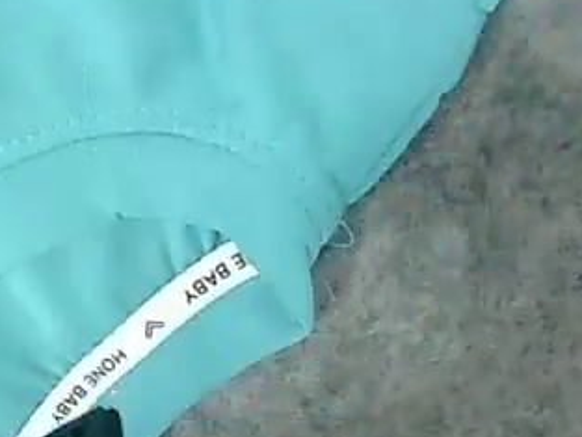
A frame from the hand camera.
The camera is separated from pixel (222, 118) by 18.3 centimetres.
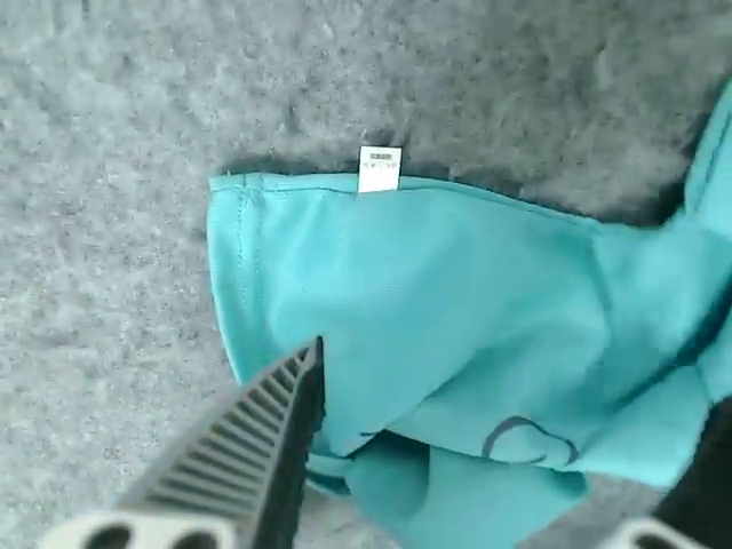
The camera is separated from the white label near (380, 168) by 16.6 centimetres.
